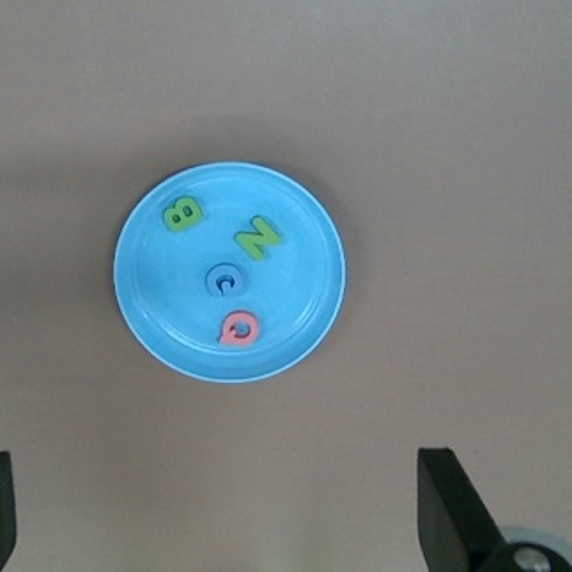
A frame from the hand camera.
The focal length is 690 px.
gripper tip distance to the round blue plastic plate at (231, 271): 17.2in.
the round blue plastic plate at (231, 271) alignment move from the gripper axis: Left by 0.4in, down by 1.6in.
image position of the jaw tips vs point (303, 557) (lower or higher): Higher.
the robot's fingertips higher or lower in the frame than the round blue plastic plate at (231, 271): Lower.
